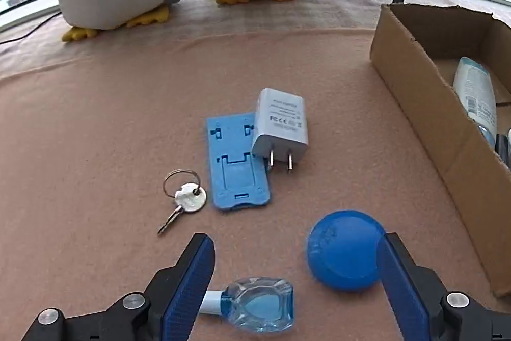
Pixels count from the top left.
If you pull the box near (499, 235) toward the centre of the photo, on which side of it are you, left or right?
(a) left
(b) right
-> a
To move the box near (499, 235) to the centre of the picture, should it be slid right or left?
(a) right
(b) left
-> b
